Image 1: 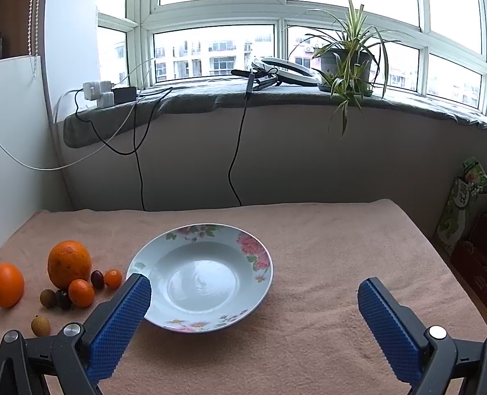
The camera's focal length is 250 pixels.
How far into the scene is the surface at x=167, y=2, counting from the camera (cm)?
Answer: 95.9
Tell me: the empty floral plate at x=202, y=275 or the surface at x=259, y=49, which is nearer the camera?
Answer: empty floral plate at x=202, y=275
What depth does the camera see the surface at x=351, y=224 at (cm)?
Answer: 39.4
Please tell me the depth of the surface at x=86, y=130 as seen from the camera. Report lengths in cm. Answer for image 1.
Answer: 51.7
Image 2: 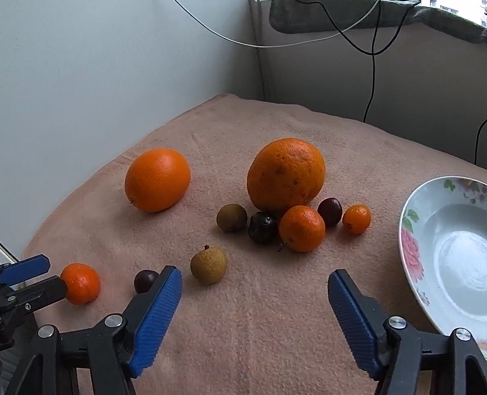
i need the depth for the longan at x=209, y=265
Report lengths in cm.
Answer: 17.8
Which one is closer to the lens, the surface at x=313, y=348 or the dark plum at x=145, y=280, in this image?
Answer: surface at x=313, y=348
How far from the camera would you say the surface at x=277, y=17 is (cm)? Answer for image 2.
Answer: 41.4
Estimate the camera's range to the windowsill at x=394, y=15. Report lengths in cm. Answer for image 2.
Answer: 27.6
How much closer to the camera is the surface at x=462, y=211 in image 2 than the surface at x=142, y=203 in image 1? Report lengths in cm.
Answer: 42.8
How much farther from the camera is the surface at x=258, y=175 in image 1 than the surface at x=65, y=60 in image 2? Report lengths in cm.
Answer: 34.5
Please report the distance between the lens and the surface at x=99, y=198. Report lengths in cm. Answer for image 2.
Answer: 29.8
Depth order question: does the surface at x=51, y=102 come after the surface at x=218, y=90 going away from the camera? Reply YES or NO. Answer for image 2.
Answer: NO.
